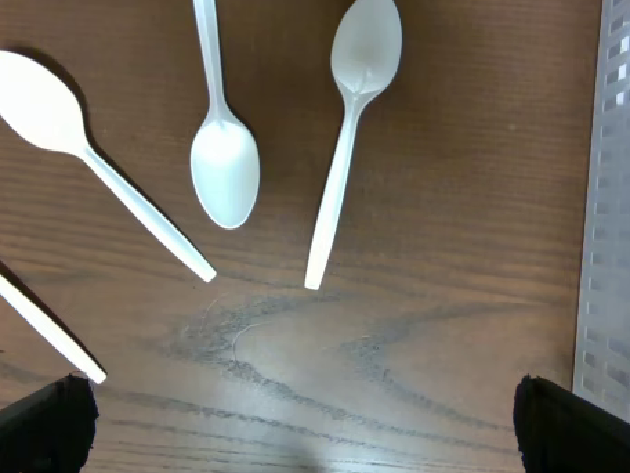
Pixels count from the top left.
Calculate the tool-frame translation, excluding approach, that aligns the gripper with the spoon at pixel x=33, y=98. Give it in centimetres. Left 14.6 centimetres, up 3.5 centimetres
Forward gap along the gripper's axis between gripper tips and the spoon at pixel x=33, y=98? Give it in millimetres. 183 millimetres
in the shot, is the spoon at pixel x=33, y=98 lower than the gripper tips No
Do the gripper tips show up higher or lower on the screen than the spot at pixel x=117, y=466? Higher
